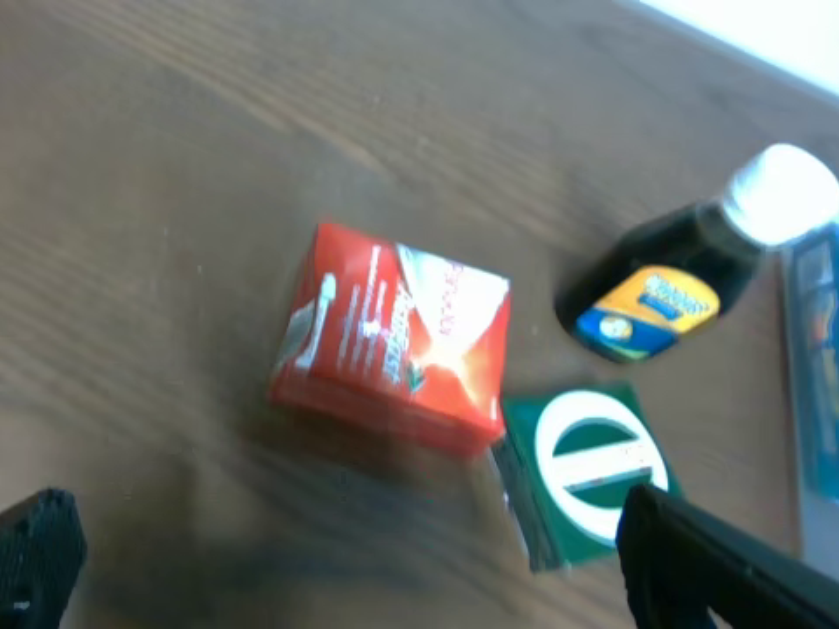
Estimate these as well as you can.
Question: Any idea how wide the small dark bottle at 668,280 is? I need it in cm. Round it. Spell it out.
Answer: Four centimetres

Question: Along the viewing direction, how far away is the red box at 392,357? I need it in cm. Round it. Spell it out.
Answer: Twenty-one centimetres

